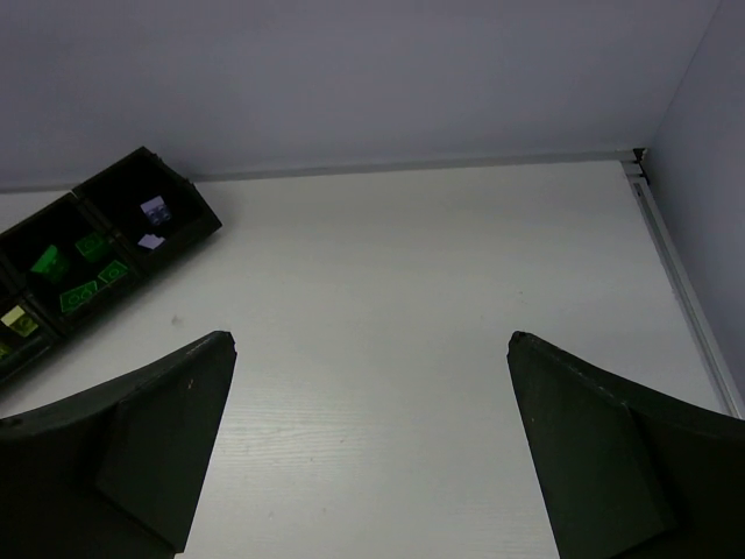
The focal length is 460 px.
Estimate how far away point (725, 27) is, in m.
0.509
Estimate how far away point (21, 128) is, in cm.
70.0
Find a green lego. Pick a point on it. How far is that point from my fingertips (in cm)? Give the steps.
Where the fingertips would meet: at (368, 342), depth ≈ 14.9 cm
Green lego: at (52, 264), depth ≈ 62.5 cm
Ahead = object depth - fingertip depth = 62.5 - 14.9 = 47.6 cm
Right of the fingertips ≈ -43.4 cm
Down from the fingertips ≈ -3.8 cm
Total distance = sqrt(ahead^2 + right^2 + down^2) = sqrt(47.6^2 + (-43.4)^2 + (-3.8)^2) = 64.5 cm
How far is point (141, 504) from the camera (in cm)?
9.4
